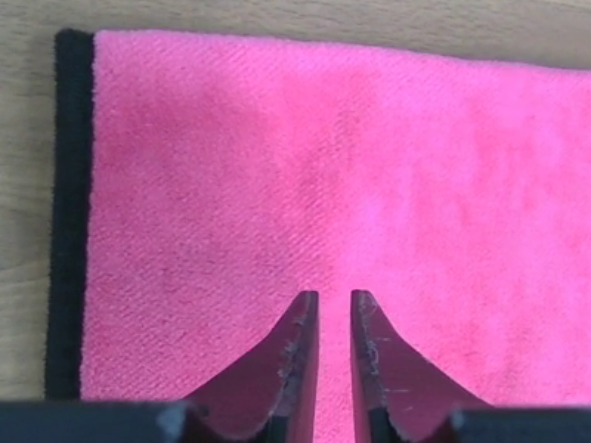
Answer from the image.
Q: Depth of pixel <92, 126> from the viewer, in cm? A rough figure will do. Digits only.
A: 17
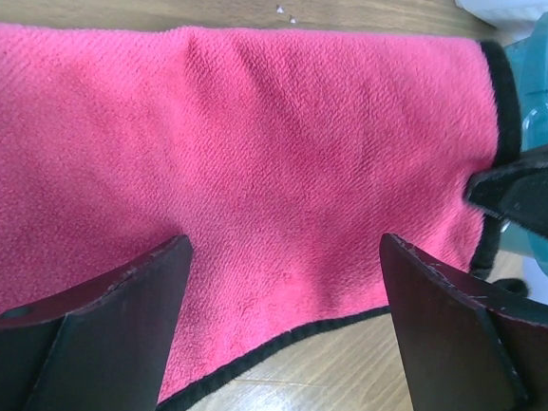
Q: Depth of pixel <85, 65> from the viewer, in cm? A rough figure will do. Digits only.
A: 12
